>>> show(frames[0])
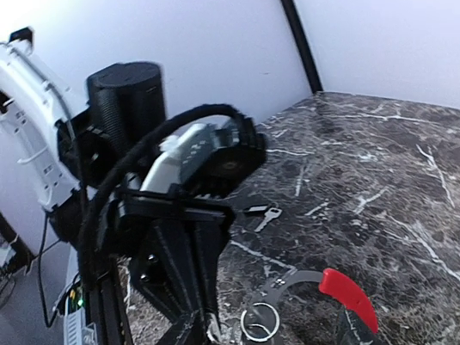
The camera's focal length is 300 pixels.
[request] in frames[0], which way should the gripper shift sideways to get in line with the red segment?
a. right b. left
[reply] a
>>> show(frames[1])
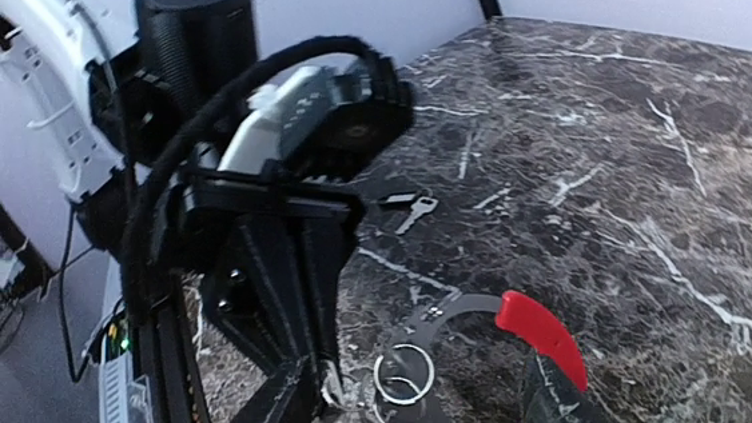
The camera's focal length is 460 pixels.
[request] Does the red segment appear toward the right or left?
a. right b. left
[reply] a
